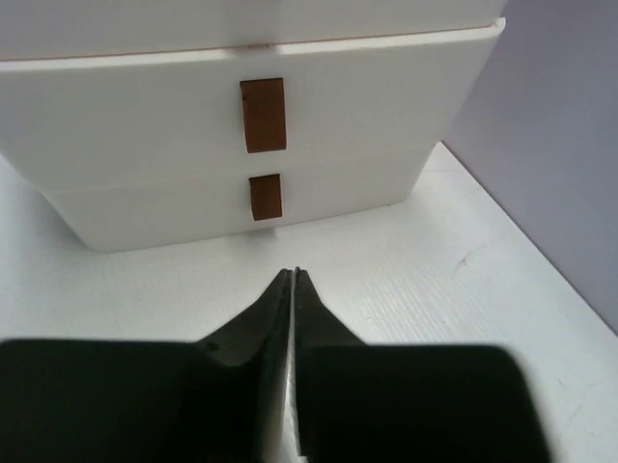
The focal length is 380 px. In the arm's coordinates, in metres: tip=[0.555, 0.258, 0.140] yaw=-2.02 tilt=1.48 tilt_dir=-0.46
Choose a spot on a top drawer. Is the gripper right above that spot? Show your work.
Top drawer: pixel (37, 28)
Spot straight below the gripper: (278, 361)
Gap right in the image ≈ -0.104 m
Gap up in the image ≈ 0.073 m
Image right, in the arm's axes = (cos(yaw), sin(yaw)) = (cos(-2.02), sin(-2.02)) = (-0.434, -0.901)
Image up, in the arm's axes = (-sin(yaw), cos(yaw)) = (0.901, -0.434)
Move = gap right · image right + gap up · image up = -0.104 · (-0.434, -0.901) + 0.073 · (0.901, -0.434) = (0.111, 0.062) m
Goal = tip + move = (0.555, 0.258) + (0.111, 0.062) = (0.666, 0.320) m
Distance to move = √(0.111² + 0.062²) = 0.127 m
Lined up (within 0.02 m)? 0.127 ≥ 0.02, so no
